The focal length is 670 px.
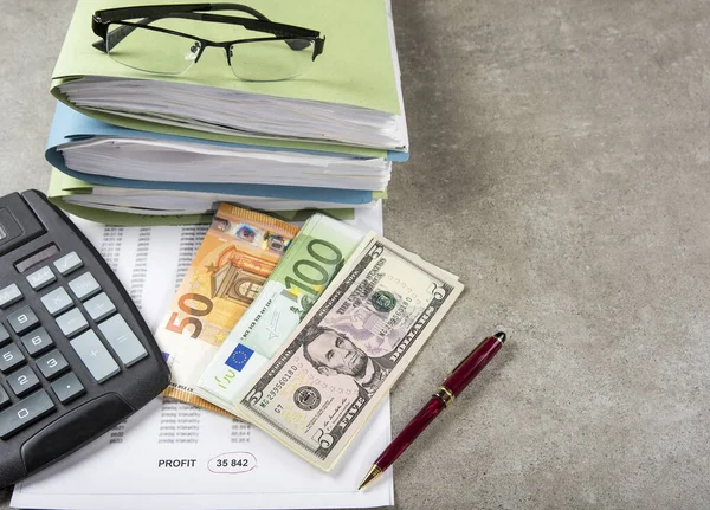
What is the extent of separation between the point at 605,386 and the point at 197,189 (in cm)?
41

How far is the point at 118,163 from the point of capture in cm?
59

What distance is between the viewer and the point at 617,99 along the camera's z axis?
0.74 m

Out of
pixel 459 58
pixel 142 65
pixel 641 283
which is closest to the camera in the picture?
pixel 142 65

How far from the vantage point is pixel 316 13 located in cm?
60

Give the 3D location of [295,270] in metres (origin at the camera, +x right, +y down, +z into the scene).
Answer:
(-0.06, 0.01, 0.64)

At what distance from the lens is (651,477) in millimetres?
562

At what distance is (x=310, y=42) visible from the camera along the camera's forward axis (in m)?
0.57

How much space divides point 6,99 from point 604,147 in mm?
639

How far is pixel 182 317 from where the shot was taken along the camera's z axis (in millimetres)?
617

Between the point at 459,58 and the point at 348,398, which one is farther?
the point at 459,58

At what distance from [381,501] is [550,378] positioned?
19 cm

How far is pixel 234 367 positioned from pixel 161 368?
62 mm

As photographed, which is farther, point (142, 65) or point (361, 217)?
point (361, 217)

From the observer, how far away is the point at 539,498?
56cm

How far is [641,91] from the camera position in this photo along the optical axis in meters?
0.74

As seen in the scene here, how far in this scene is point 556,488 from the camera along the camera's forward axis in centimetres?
56

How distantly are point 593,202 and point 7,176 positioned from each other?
59 cm

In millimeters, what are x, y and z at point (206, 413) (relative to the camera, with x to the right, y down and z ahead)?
(-129, 138, 585)

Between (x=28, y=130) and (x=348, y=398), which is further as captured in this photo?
(x=28, y=130)

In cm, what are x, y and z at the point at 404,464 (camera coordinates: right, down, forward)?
(4, 18, 57)

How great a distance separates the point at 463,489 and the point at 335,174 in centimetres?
30

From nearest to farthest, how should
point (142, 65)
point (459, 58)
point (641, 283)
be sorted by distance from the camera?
point (142, 65) → point (641, 283) → point (459, 58)
